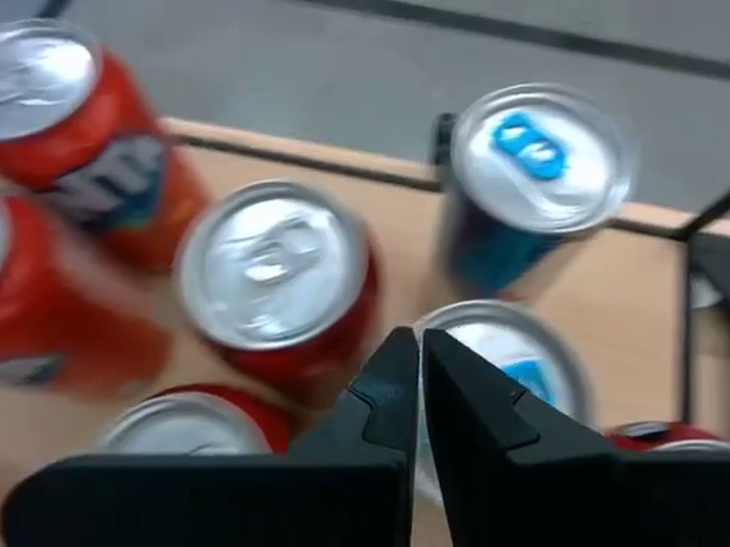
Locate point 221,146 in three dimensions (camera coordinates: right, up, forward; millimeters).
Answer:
(-93, 83, 325)

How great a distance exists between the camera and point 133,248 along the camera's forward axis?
0.239 metres

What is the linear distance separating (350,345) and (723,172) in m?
1.456

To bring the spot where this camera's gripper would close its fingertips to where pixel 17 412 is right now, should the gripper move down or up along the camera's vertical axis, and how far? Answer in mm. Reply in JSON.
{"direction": "down", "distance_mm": 54}

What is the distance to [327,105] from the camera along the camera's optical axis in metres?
1.356

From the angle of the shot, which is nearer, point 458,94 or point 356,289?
point 356,289

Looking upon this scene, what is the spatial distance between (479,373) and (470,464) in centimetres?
1.6

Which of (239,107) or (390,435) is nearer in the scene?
(390,435)

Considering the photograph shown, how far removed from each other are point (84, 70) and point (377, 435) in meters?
0.181

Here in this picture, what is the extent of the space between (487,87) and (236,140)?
1187 mm

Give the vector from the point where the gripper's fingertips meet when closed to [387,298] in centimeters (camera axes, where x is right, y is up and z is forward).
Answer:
(-0.2, 0.4, 16.1)

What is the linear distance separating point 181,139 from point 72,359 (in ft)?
0.594

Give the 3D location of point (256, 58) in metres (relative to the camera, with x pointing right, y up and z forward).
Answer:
(-0.311, 0.620, 1.428)

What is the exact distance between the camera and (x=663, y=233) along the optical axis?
0.917 feet

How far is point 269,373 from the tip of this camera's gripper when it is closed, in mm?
58

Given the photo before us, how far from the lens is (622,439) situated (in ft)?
0.440

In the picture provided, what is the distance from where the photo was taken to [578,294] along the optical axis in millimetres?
265

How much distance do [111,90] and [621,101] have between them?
1453mm

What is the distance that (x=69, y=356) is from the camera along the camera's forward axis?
0.619 ft

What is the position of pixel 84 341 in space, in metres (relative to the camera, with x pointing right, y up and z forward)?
(-0.107, -0.026, 0.192)

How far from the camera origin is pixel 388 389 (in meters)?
0.075

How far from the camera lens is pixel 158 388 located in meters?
0.258

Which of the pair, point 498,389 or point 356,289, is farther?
point 356,289

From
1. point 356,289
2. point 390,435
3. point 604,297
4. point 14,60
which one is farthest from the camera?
point 604,297

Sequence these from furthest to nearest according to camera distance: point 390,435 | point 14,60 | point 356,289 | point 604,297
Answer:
point 604,297
point 14,60
point 356,289
point 390,435

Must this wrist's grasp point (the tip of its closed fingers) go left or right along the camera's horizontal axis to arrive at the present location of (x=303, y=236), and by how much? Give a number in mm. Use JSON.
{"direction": "left", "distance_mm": 33}

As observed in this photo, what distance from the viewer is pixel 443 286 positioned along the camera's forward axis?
20.9cm
